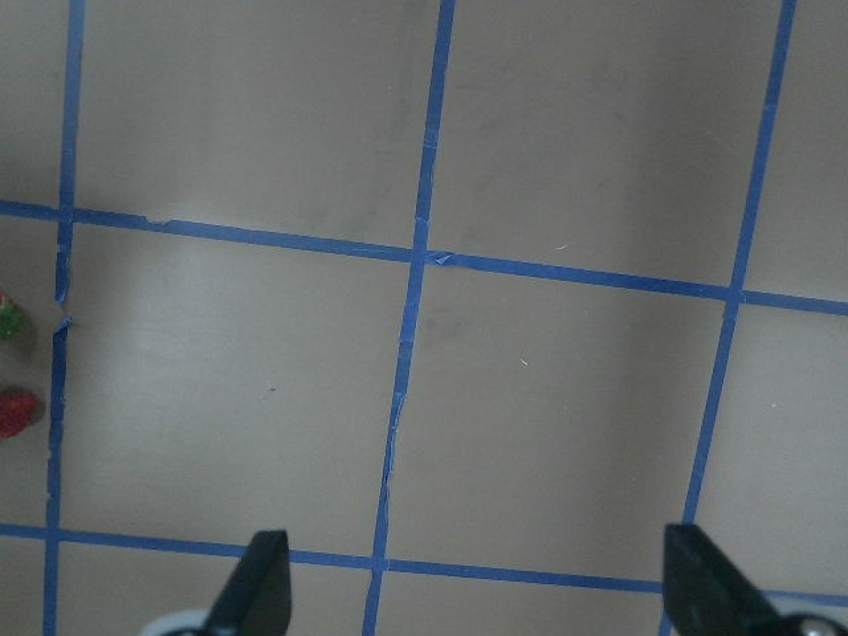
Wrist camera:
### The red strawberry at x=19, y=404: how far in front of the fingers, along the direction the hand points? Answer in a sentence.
Only counting the approach direction, the red strawberry at x=19, y=404 is forward of the fingertip plane by 260 millimetres.

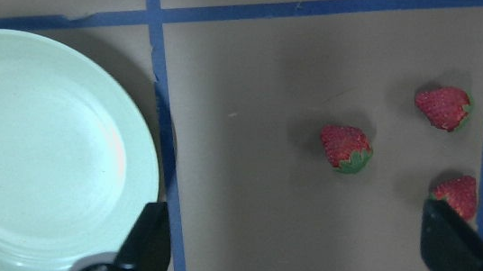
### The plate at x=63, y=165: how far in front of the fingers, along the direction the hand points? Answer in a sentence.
Only counting the approach direction, the plate at x=63, y=165 is forward of the fingertip plane by 145 millimetres.

